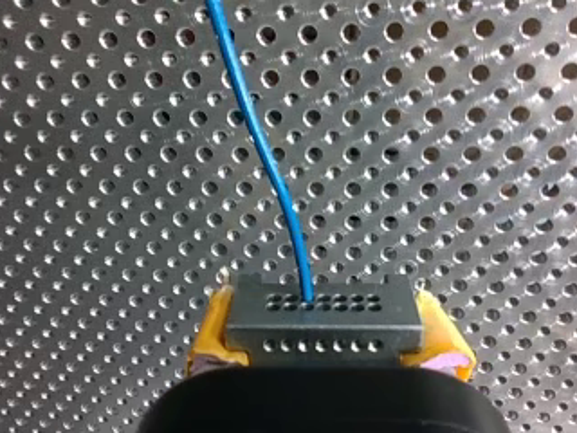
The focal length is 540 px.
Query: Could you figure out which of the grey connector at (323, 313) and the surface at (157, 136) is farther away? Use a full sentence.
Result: Between the grey connector at (323, 313) and the surface at (157, 136), the greater distance from the camera belongs to the surface at (157, 136).
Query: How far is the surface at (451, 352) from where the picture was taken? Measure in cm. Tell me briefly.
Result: The surface at (451, 352) is at a depth of 11.1 centimeters.
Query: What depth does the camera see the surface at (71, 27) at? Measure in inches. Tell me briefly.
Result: The surface at (71, 27) is at a depth of 11.0 inches.
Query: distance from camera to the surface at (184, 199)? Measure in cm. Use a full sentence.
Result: The surface at (184, 199) appears at a camera distance of 31.2 centimeters.
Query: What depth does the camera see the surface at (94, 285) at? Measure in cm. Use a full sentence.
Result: The camera sees the surface at (94, 285) at a depth of 35.3 centimeters.
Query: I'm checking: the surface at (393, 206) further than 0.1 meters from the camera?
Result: yep
